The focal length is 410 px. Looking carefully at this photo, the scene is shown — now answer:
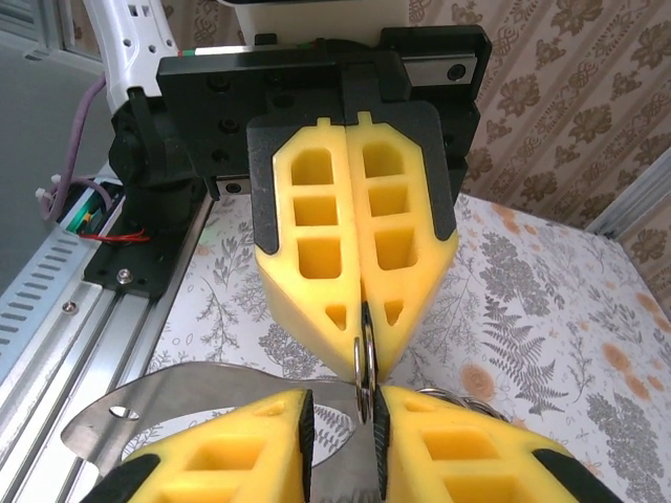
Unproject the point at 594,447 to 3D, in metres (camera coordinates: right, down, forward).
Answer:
(0.270, 0.207, 0.425)

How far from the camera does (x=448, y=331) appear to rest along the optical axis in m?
0.471

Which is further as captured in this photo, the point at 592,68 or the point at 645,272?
the point at 645,272

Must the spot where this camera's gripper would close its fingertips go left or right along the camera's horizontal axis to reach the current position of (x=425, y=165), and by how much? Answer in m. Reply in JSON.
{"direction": "right", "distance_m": 0.022}

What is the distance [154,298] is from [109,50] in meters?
0.212

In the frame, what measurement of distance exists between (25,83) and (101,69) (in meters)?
0.104

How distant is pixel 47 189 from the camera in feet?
1.394

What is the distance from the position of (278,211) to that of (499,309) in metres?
0.487

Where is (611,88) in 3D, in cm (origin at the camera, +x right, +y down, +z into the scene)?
(43.4, -25.9, 64.3)

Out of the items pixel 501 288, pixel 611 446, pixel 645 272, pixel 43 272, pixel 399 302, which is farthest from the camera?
pixel 645 272

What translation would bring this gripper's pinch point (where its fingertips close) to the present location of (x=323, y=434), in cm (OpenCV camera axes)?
(-1.4, 12.0, 25.2)

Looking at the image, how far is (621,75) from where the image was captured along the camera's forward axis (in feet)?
2.060

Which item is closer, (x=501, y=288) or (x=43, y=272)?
(x=43, y=272)

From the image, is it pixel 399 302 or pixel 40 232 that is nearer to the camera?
pixel 399 302

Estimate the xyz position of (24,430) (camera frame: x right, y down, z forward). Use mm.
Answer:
(-219, 125, 282)

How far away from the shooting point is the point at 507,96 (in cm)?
65.9

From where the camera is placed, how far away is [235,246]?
455 millimetres

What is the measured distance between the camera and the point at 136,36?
326mm

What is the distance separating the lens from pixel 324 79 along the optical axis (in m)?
0.119

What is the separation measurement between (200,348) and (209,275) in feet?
0.277

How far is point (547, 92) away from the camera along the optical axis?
652 millimetres

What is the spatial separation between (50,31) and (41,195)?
1.104 feet

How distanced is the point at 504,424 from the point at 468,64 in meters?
0.110

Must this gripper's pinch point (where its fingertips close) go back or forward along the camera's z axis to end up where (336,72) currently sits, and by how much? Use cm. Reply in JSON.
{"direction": "forward", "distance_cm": 2.5}

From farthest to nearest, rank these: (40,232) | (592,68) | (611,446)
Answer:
1. (592,68)
2. (611,446)
3. (40,232)

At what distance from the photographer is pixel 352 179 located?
0.347 feet

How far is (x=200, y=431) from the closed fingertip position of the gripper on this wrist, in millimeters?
34
